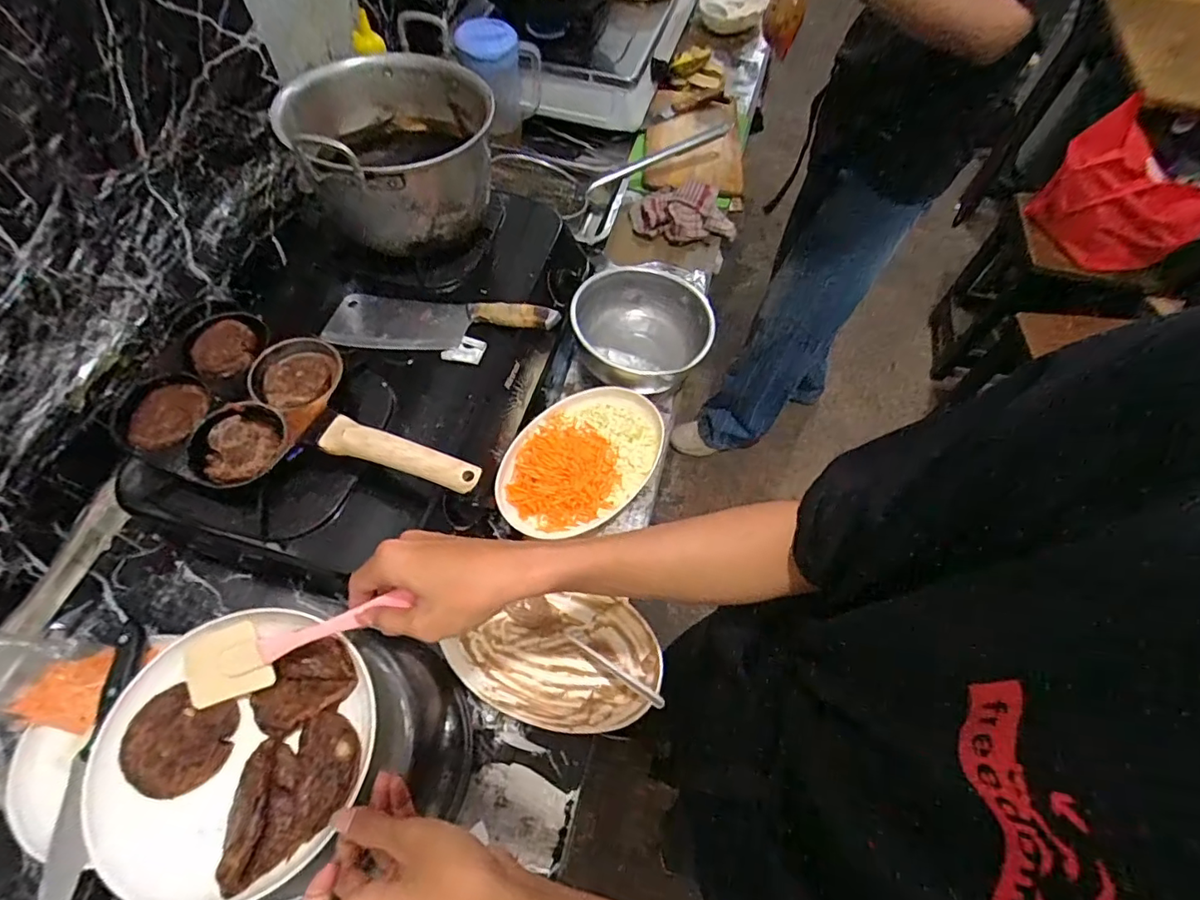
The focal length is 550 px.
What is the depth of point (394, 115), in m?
0.579
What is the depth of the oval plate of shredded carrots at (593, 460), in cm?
68.8
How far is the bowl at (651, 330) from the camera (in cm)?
77.4
